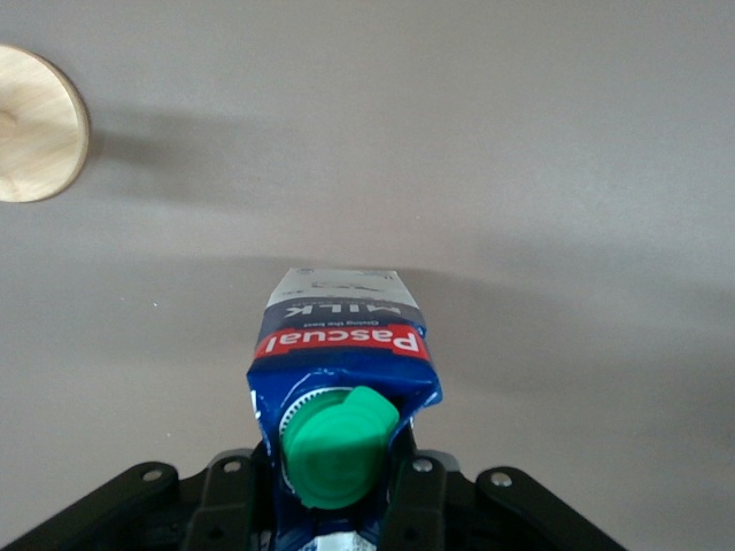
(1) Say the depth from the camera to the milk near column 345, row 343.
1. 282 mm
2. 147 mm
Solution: 2
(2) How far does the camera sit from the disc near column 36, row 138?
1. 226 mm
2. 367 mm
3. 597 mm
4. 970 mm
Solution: 2
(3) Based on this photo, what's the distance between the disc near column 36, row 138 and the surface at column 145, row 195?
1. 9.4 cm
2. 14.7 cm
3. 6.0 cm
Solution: 1
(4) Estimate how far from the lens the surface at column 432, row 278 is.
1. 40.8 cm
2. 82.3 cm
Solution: 1
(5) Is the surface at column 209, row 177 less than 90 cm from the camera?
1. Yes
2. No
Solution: 1
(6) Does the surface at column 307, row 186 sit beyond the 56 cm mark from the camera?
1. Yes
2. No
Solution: 2
